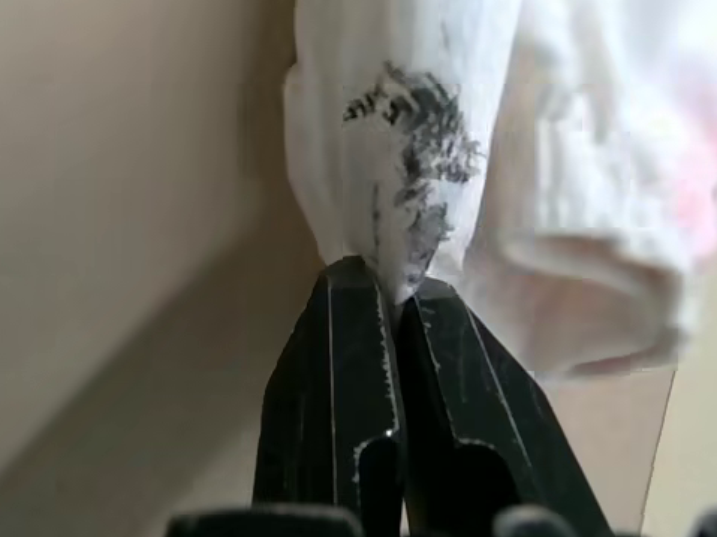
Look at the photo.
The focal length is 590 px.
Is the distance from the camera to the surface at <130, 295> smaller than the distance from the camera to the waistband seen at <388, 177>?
nope
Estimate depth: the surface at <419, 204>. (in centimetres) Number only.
7.3
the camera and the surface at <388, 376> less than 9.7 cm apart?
yep
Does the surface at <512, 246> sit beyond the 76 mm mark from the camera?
yep
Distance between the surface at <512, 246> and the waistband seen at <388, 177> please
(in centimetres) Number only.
3.5
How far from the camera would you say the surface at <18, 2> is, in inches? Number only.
3.0
